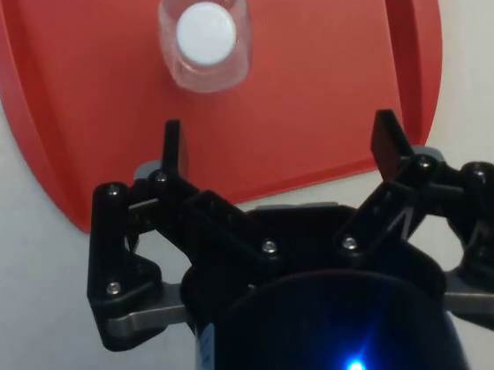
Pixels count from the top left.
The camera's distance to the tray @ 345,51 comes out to 504 millimetres.
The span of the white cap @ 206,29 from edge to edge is 32 millimetres.
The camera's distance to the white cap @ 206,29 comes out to 288 millimetres.
